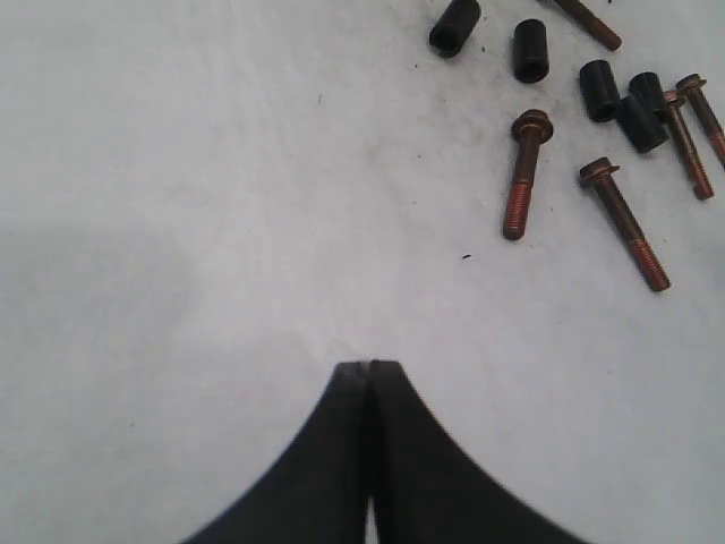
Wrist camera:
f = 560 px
<question>the point at (497, 417) or the point at (271, 475) nearer to camera</question>
<answer>The point at (271, 475) is nearer.</answer>
<question>So how far away from us is the point at (484, 487) in this picture (centimeters)?</question>
<answer>Estimated at 7.2 cm.</answer>
<question>Tell me the distance from the camera to the point at (367, 302). (in centimeters)</question>
<answer>19.9 cm.</answer>
